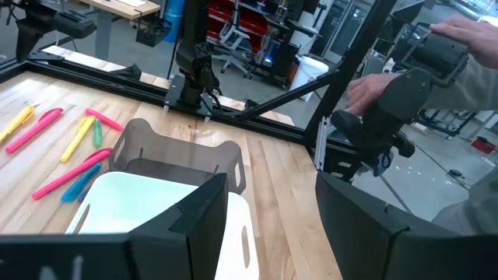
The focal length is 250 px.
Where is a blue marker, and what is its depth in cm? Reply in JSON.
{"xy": [75, 190], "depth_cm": 35.9}
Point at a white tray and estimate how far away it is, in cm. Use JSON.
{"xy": [128, 197], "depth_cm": 32.6}
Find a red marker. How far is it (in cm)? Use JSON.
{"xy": [52, 113], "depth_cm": 46.1}
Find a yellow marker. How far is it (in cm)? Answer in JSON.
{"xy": [87, 121], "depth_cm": 48.0}
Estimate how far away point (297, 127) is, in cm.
79.4
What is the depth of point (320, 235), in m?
0.474
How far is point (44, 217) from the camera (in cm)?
31.6
